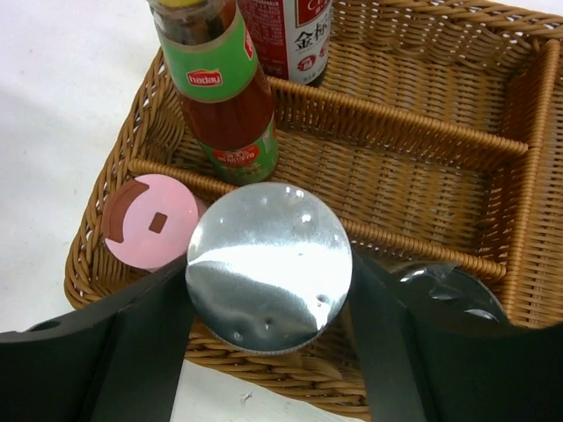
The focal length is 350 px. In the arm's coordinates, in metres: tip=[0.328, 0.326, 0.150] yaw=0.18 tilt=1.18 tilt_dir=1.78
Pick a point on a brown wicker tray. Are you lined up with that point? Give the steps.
Brown wicker tray: at (427, 138)
Spot straight below the gripper: (271, 258)
Gap right in the picture ~ 0.102 m
Gap up in the picture ~ 0.098 m
Picture right, in the arm's axes = (cos(yaw), sin(yaw)) = (cos(0.18), sin(0.18)) = (0.984, 0.179)
Picture up, in the arm's axes = (-sin(yaw), cos(yaw)) = (-0.179, 0.984)
Move = gap right * picture right + gap up * picture up = 0.102 * (0.984, 0.179) + 0.098 * (-0.179, 0.984) = (0.083, 0.115) m
Target = tip + move = (0.328, 0.326) + (0.083, 0.115) = (0.411, 0.441) m
Distance to move = sqrt(0.083**2 + 0.115**2) = 0.142 m
Lined up (within 0.02 m)? 0.142 >= 0.02, so no
